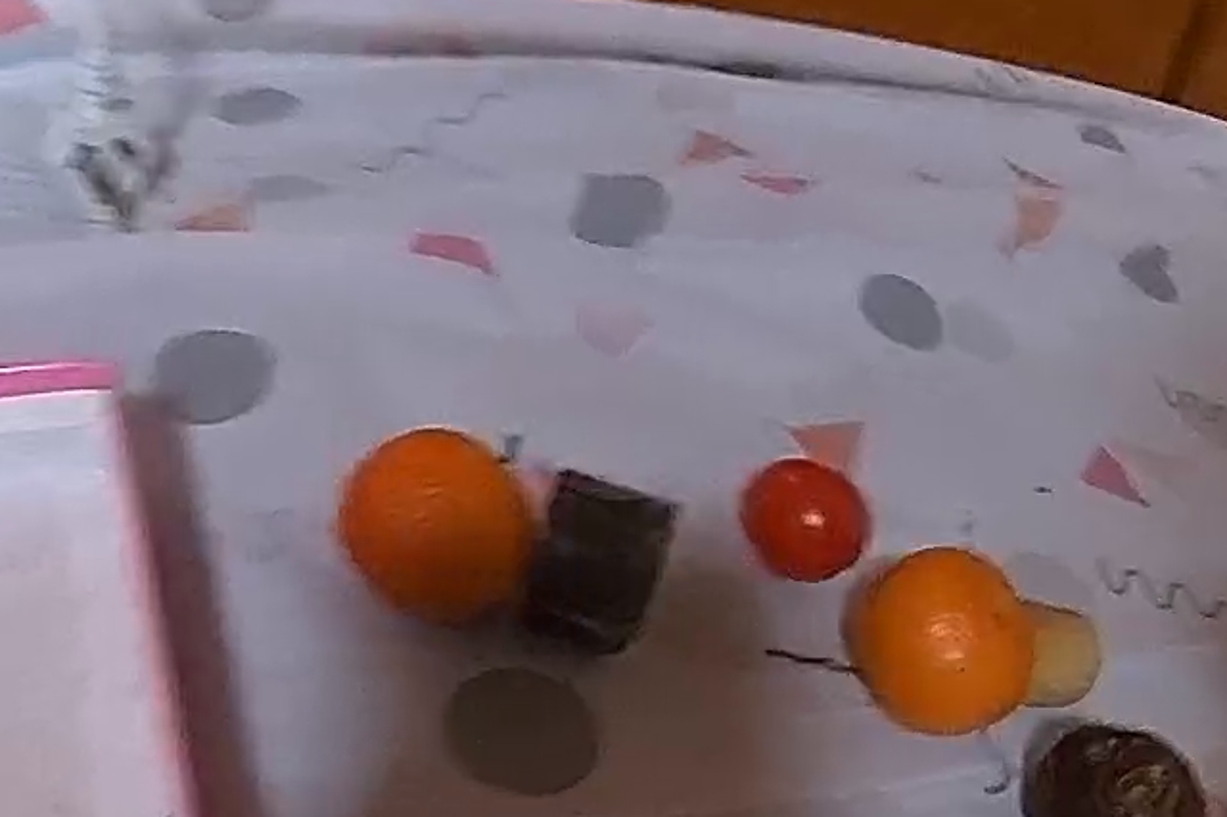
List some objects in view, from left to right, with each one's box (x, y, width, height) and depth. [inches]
1. orange fruit: [337, 428, 198, 197], 8.6 in
2. dark cylindrical block: [518, 470, 159, 184], 8.8 in
3. red cherry tomato: [740, 456, 130, 125], 10.1 in
4. orange fruit: [845, 547, 192, 188], 8.8 in
5. wooden cork: [1024, 602, 78, 106], 9.4 in

